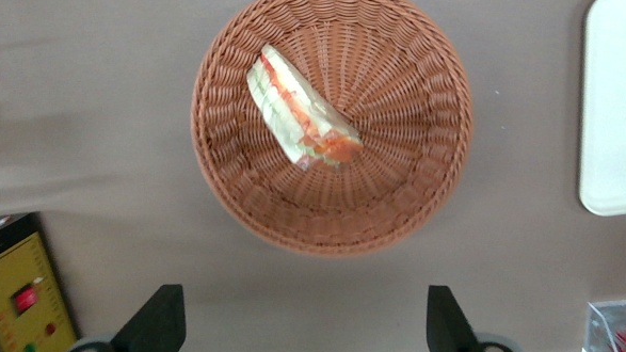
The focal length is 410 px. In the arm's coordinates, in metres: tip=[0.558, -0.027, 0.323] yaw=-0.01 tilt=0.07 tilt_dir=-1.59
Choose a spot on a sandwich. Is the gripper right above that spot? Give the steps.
Sandwich: pixel (300, 109)
Where the gripper would land: (325, 155)
Offset right in the picture: about -0.023 m
Offset up in the picture: about 0.045 m
Picture right, in the arm's axes = (cos(yaw), sin(yaw)) = (cos(-0.01), sin(-0.01)) = (1.000, -0.010)
Picture up, in the arm's axes = (-sin(yaw), cos(yaw)) = (0.010, 1.000)
Move = offset right * picture right + offset up * picture up = -0.023 * (1.000, -0.010) + 0.045 * (0.010, 1.000) = (-0.023, 0.045) m
New position = tip + move = (0.558, -0.027) + (-0.023, 0.045) = (0.535, 0.018) m
Distance to move = sqrt((-0.023)^2 + 0.045^2) = 0.051 m
Lined up (within 0.02 m)? 0.051 >= 0.02, so no
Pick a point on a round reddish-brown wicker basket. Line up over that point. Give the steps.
Round reddish-brown wicker basket: pixel (423, 163)
Where the gripper would land: (325, 155)
Offset right in the picture: about 0.109 m
Offset up in the picture: about -0.027 m
Picture right, in the arm's axes = (cos(yaw), sin(yaw)) = (cos(-0.01), sin(-0.01)) = (1.000, -0.010)
Picture up, in the arm's axes = (-sin(yaw), cos(yaw)) = (0.010, 1.000)
Move = offset right * picture right + offset up * picture up = 0.109 * (1.000, -0.010) + (-0.027) * (0.010, 1.000) = (0.109, -0.028) m
New position = tip + move = (0.558, -0.027) + (0.109, -0.028) = (0.667, -0.055) m
Distance to move = sqrt(0.109^2 + (-0.028)^2) = 0.113 m
Lined up already (within 0.02 m)? 0.113 >= 0.02, so no
